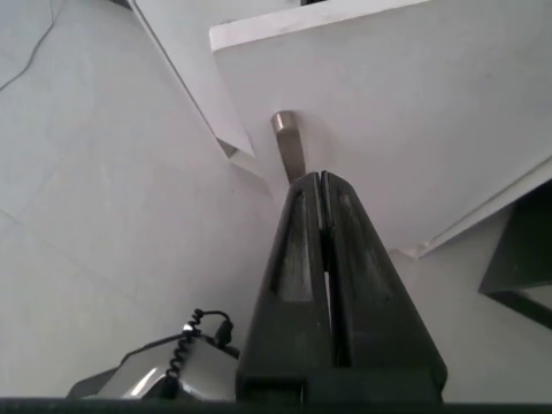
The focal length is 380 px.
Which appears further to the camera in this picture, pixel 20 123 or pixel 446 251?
pixel 20 123

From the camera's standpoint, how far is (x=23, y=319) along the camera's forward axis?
3.768ft

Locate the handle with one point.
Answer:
(289, 145)

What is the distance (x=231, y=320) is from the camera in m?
1.036

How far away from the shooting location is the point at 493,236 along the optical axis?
3.232ft

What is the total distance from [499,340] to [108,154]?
1.284 m

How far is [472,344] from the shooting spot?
920 mm

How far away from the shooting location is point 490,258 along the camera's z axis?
0.971m

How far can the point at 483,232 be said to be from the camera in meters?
0.993

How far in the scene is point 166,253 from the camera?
1.129 metres

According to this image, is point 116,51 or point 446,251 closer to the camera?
point 446,251

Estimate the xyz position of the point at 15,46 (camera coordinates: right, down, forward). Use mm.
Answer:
(-1012, -625, 1498)

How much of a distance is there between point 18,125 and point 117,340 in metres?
0.885

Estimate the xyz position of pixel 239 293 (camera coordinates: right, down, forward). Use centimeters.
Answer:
(-10.1, 24.2, 105.5)

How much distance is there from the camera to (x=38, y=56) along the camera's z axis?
1486 mm

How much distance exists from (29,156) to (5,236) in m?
0.284

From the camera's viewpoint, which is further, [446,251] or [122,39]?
[122,39]

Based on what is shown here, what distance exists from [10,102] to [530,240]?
174.1 centimetres
